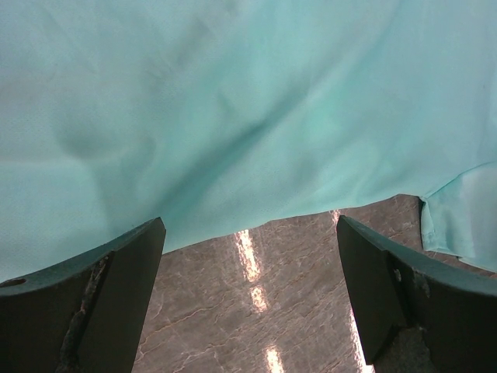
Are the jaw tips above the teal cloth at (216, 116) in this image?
No.
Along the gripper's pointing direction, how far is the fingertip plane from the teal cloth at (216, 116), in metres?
Roughly 0.093 m.
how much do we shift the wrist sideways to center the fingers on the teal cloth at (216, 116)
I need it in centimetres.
2.4 cm left.
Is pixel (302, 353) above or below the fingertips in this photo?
Below.
